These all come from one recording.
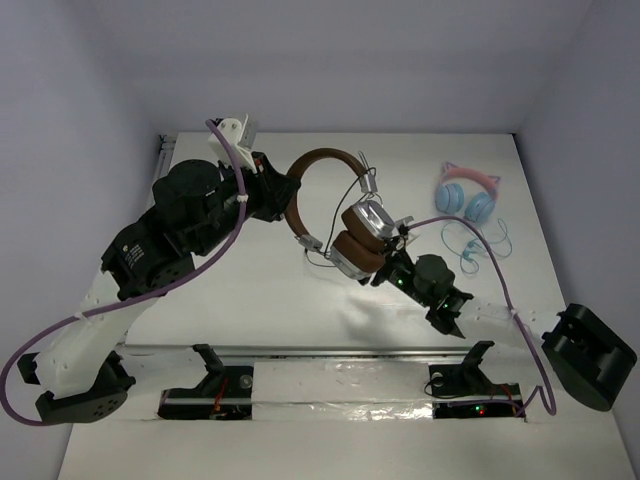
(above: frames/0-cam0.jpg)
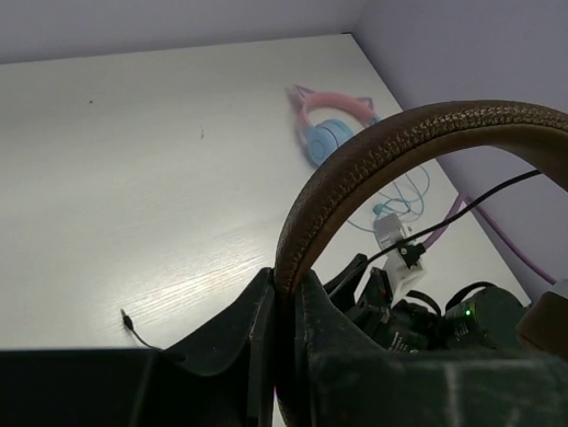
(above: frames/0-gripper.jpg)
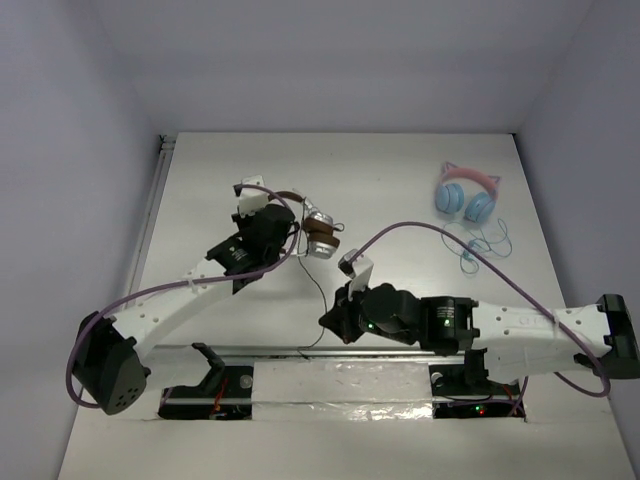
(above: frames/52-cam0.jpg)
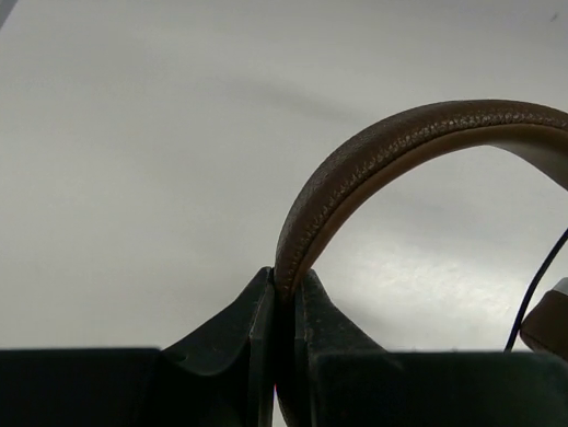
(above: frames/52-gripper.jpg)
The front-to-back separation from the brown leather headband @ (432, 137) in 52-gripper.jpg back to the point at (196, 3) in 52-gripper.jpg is 308 millimeters.
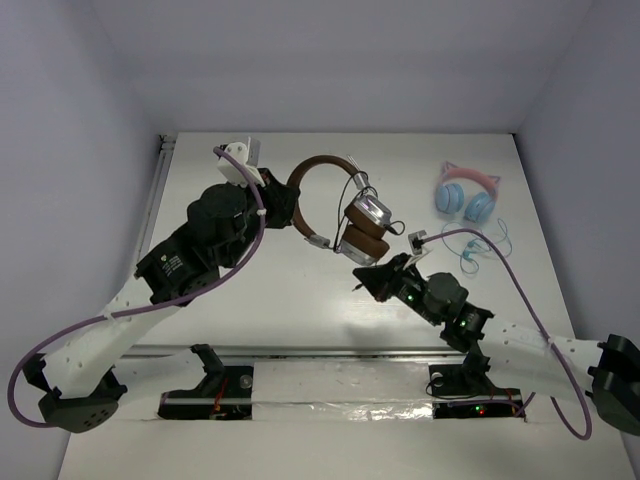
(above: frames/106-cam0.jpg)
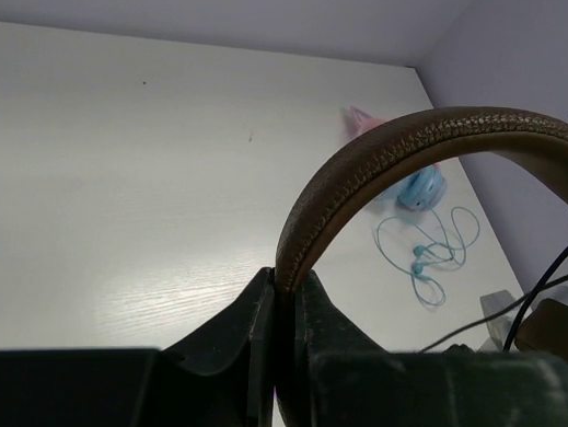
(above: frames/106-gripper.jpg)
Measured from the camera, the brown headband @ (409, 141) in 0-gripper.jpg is 118 millimeters away.
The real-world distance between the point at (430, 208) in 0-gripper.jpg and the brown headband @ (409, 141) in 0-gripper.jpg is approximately 736 millimeters.
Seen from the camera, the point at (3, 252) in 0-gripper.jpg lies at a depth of 530 millimeters.
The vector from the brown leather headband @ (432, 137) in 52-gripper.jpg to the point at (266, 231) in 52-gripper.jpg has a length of 244 millimeters.
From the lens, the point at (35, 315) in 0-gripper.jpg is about 508 millimeters away.
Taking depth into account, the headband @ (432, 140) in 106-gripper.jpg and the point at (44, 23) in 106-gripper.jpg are 677 millimeters apart.
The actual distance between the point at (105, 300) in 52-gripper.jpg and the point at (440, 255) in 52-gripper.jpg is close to 269 millimeters.
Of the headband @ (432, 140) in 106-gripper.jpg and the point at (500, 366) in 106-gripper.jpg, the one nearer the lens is the point at (500, 366) in 106-gripper.jpg.
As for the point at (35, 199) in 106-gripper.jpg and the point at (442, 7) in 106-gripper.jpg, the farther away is the point at (442, 7) in 106-gripper.jpg.
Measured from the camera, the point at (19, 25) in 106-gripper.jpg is 602 millimeters away.
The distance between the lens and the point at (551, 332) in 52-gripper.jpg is 164 millimeters.
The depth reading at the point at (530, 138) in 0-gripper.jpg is 123 millimeters.
